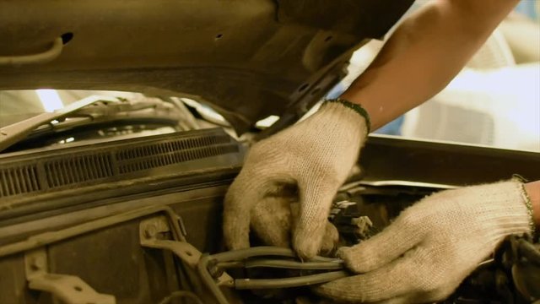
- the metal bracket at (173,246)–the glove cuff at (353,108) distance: 291 mm
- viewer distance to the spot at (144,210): 859 mm
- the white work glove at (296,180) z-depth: 911 mm
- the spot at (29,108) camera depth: 1073 mm
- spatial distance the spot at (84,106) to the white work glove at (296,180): 329 mm
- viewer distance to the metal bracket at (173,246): 843 mm
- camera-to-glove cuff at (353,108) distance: 985 mm
